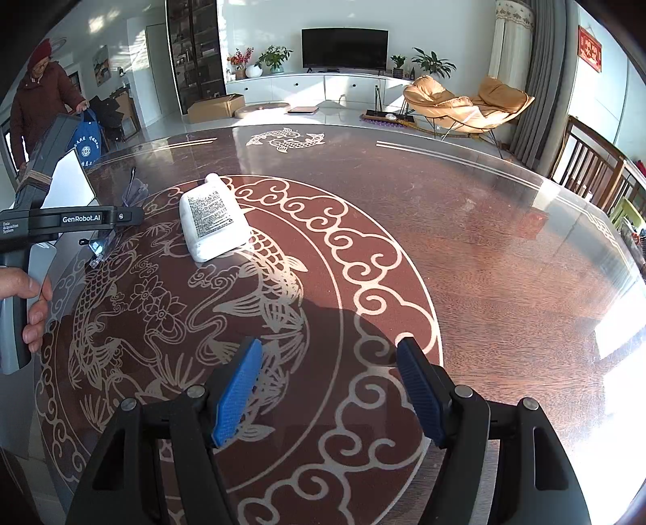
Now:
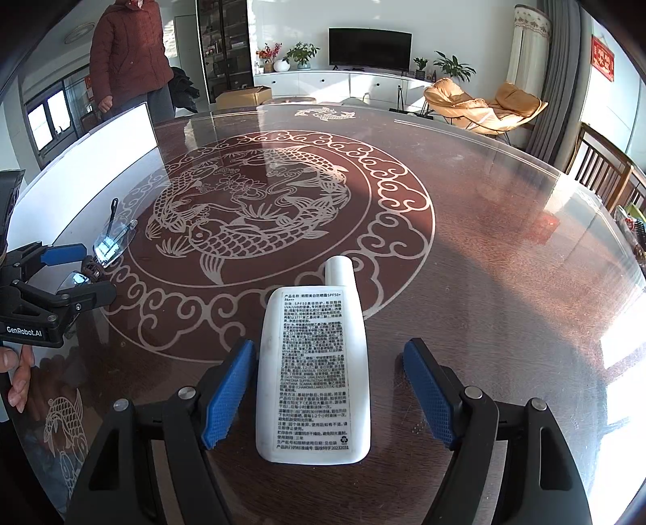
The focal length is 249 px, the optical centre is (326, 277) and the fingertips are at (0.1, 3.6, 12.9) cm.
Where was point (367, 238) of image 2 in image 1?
[334, 439]
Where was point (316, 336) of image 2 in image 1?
out of view
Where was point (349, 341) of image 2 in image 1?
out of view
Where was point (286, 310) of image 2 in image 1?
out of view
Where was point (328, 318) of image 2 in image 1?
out of view
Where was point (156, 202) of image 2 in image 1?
[75, 317]
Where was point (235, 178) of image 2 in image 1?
[151, 286]
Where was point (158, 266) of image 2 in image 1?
[89, 438]
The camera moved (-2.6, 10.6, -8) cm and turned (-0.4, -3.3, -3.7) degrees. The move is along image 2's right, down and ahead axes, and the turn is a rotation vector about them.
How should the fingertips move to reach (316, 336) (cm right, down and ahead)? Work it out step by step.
Same point in image 1: out of view, so can't triangulate
Depth ≈ 11.3 cm
Right of the camera = (x - centre x) × depth / focal length = (316 - 326) × 11.3 / 249 = -0.5 cm
Down from the camera = (y - centre y) × depth / focal length = (336 - 277) × 11.3 / 249 = 2.7 cm
From the fingertips = (right, down, depth) - fingertips = (-0.5, 2.7, 11.3) - (0.1, 3.6, 12.9) = (-0.6, -0.9, -1.6) cm
Between the fingers? maybe
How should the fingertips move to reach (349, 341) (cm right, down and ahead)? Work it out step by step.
Same point in image 1: out of view, so can't triangulate
Depth ≈ 11.1 cm
Right of the camera = (x - centre x) × depth / focal length = (349 - 326) × 11.1 / 249 = 1.0 cm
Down from the camera = (y - centre y) × depth / focal length = (341 - 277) × 11.1 / 249 = 2.9 cm
From the fingertips = (right, down, depth) - fingertips = (1.0, 2.9, 11.1) - (0.1, 3.6, 12.9) = (0.9, -0.7, -1.8) cm
Between the fingers? maybe
